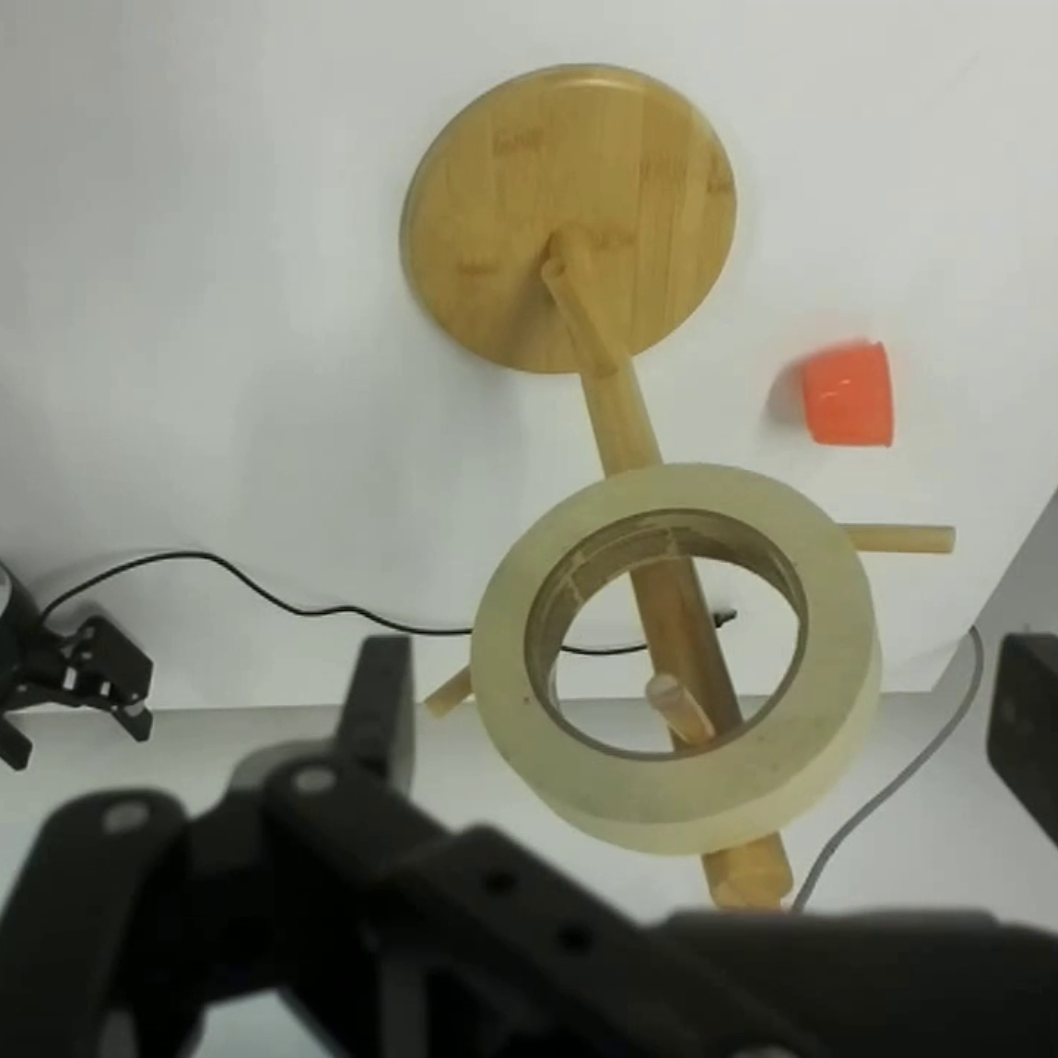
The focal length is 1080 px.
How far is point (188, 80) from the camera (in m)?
0.466
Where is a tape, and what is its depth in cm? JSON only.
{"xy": [685, 803], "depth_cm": 26.7}
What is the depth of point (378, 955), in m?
0.098
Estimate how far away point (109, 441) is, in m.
0.608
